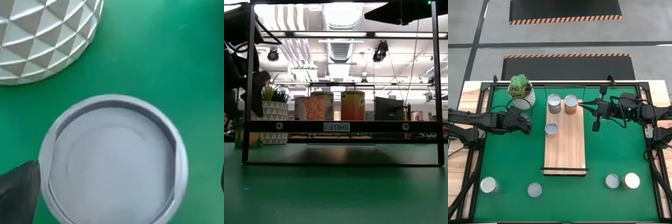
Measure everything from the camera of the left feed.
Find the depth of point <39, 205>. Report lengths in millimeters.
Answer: 165 mm from the camera.
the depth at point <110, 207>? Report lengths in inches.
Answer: Looks like 4.6 in.
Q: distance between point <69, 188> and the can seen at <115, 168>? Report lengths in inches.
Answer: The distance is about 0.8 in.
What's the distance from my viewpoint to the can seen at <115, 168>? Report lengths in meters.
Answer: Its depth is about 0.122 m.
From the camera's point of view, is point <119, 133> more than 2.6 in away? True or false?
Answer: true
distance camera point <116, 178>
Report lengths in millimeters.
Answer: It's about 120 mm away.
